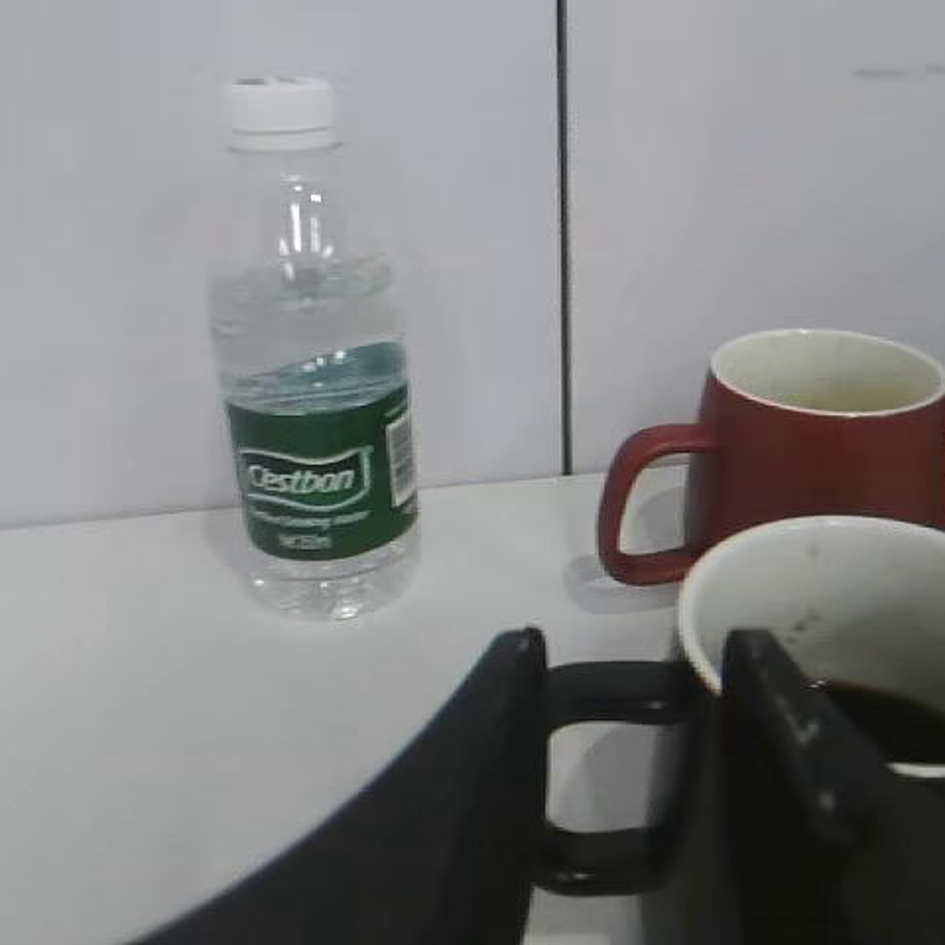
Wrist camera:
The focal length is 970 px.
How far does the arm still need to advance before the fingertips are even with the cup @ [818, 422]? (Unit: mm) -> 173 millimeters along the approach axis.
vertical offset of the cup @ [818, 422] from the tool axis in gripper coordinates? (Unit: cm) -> You'd move 2.3 centimeters down.
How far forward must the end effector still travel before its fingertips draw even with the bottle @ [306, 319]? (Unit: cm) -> Around 19.5 centimeters to go.
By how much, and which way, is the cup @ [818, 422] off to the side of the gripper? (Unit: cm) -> 5.8 centimeters to the right or so.
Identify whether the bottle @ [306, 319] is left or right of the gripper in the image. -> Hmm, left.
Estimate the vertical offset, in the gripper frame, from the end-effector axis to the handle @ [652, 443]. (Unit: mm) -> It's 38 millimeters down.
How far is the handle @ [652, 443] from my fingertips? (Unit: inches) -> 7.7 inches.
